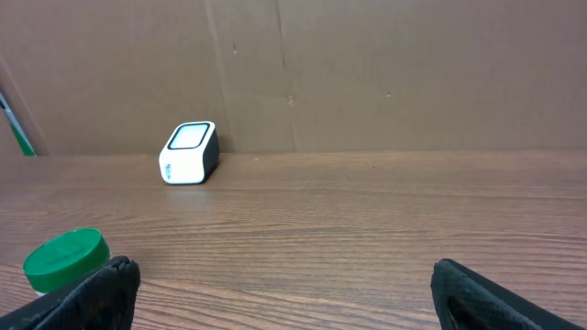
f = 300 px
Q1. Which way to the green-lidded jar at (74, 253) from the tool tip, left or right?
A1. left

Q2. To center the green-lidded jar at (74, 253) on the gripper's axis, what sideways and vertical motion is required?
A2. 20.8 centimeters to the left, then 12.5 centimeters down

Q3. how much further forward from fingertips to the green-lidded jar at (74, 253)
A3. approximately 14.8 centimeters

